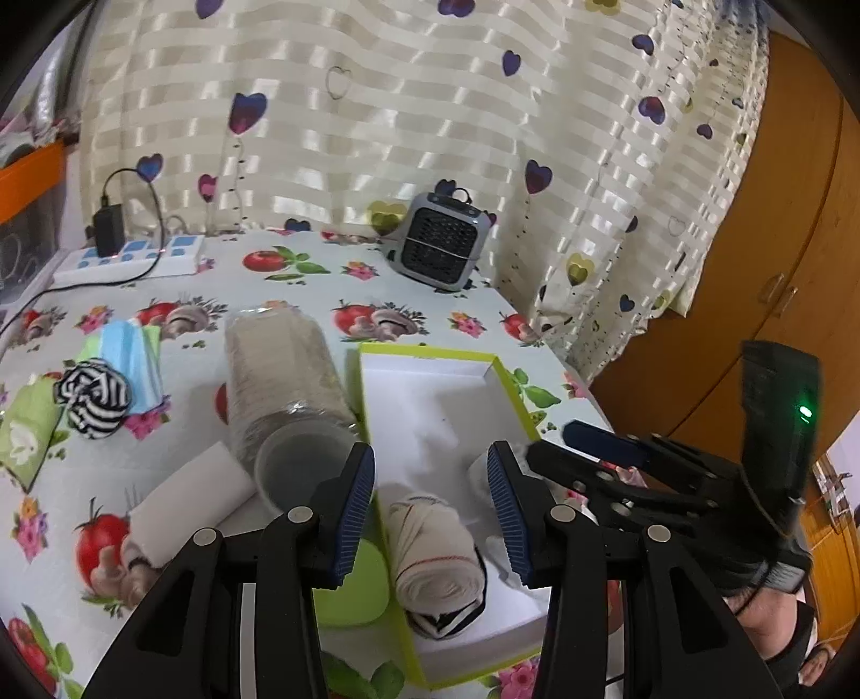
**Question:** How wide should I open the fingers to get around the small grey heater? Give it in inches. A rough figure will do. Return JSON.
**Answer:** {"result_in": 5}

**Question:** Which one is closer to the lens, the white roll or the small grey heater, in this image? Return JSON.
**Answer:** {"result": "white roll"}

